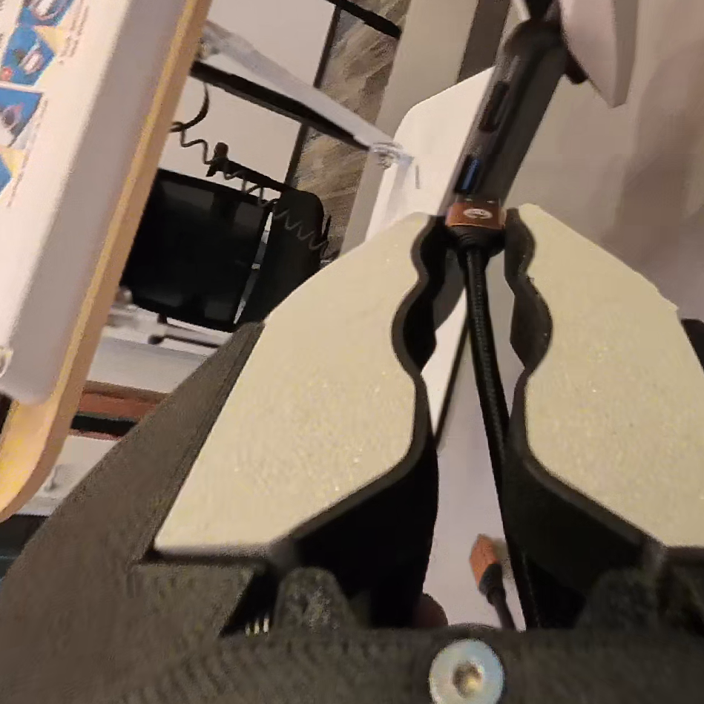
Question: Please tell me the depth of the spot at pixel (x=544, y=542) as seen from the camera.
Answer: About 7.2 cm.

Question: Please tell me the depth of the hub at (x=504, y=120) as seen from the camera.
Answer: About 15.3 cm.

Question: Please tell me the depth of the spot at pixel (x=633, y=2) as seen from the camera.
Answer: About 12.9 cm.

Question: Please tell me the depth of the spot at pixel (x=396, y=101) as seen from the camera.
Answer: About 45.6 cm.

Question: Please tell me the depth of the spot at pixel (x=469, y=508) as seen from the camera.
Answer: About 25.9 cm.

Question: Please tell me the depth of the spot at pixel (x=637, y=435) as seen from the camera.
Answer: About 7.1 cm.

